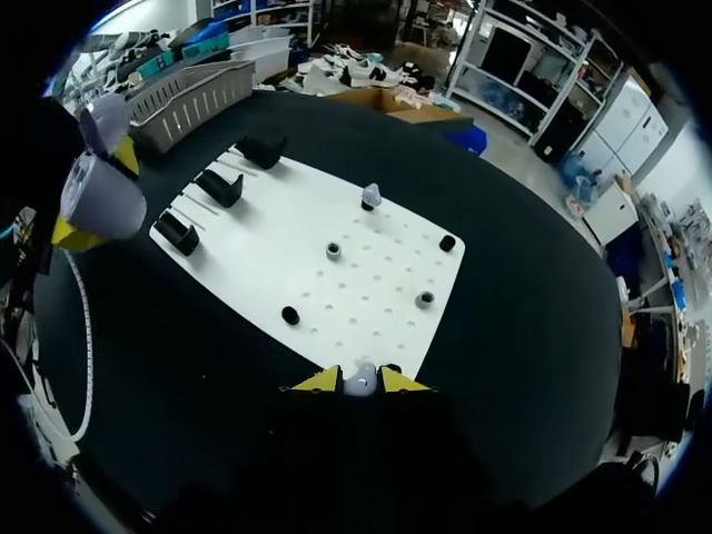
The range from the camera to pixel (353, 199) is 21 centimetres.
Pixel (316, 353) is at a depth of 16 centimetres.
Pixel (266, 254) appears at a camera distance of 18 centimetres.
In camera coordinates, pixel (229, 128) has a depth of 26 centimetres.
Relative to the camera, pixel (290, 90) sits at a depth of 76 centimetres.
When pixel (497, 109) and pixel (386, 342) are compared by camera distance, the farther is pixel (497, 109).
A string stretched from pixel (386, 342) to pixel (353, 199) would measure 13 centimetres.
